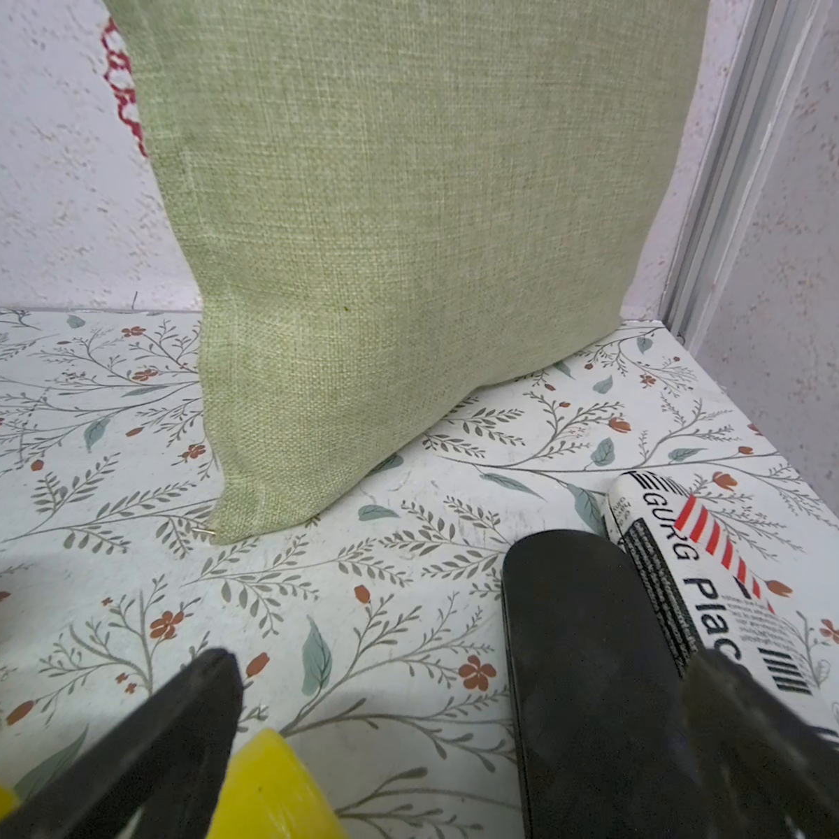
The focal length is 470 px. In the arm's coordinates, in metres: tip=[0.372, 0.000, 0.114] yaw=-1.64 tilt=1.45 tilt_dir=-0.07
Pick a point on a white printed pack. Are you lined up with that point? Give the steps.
White printed pack: at (696, 581)
Spot straight below the gripper: below the image
Gap right in the image ≈ 0.104 m
Gap up in the image ≈ 0.083 m
Image right, in the arm's axes = (cos(yaw), sin(yaw)) = (cos(-1.64), sin(-1.64)) = (-0.069, -0.998)
Image up, in the arm's axes = (-sin(yaw), cos(yaw)) = (0.998, -0.069)
Move = gap right * image right + gap up * image up = 0.104 * (-0.069, -0.998) + 0.083 * (0.998, -0.069) = (0.076, -0.110) m
Goal = tip + move = (0.372, 0.000) + (0.076, -0.110) = (0.448, -0.110) m
Length of the move = sqrt(0.076^2 + (-0.110)^2) = 0.134 m
Lined up (within 0.02 m)? 0.134 >= 0.02, so no
